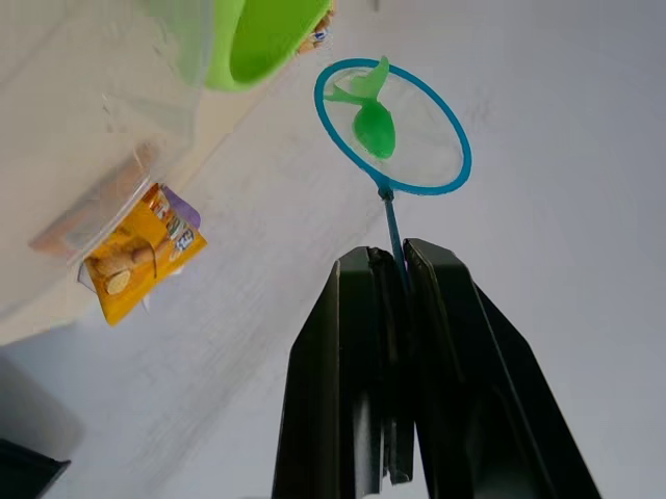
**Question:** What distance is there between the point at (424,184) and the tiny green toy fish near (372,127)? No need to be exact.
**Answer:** 3 cm

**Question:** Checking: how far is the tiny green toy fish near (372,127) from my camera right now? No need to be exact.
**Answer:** 18 cm

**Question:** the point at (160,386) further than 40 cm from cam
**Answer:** Yep

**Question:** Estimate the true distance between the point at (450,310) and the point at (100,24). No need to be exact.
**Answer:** 22 cm

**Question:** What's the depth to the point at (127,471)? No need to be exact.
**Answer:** 67 cm

